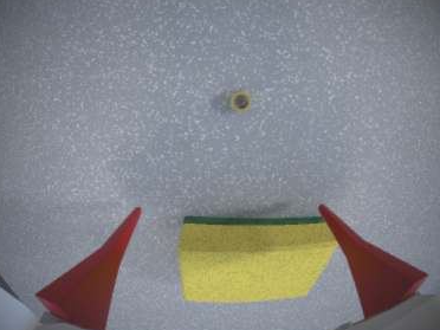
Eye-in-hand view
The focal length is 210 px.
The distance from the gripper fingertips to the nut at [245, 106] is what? 55 millimeters
